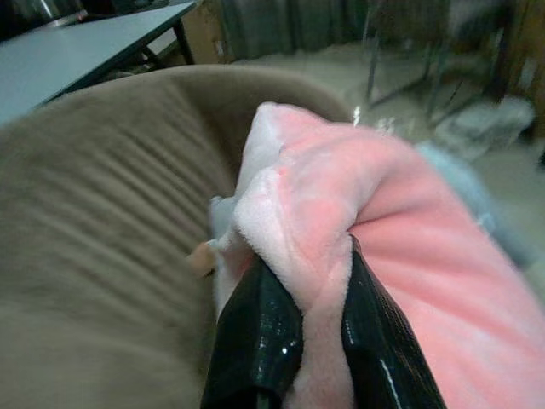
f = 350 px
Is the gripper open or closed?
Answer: The gripper is partly closed, with fabric pinched between its fingers.
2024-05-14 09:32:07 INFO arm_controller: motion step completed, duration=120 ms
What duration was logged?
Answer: 120 ms
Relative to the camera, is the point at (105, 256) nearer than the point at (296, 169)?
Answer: No.
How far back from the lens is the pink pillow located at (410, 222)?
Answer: 120 mm.
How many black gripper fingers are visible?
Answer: Two black gripper fingers are visible.
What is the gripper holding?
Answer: It is holding a soft pink, plush item that looks like a pillow or blanket.
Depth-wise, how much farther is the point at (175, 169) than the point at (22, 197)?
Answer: 149 mm.
